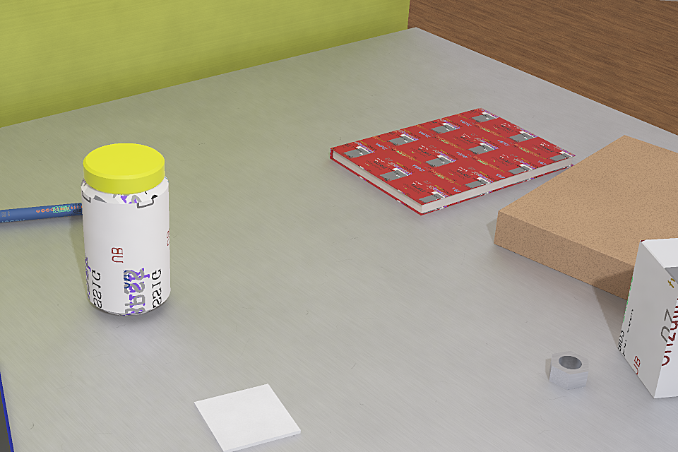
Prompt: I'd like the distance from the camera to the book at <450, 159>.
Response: About 110cm

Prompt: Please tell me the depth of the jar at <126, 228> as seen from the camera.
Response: About 81cm

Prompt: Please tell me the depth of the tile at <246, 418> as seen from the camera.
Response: About 75cm

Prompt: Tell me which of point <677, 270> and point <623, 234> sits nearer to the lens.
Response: Point <677, 270>

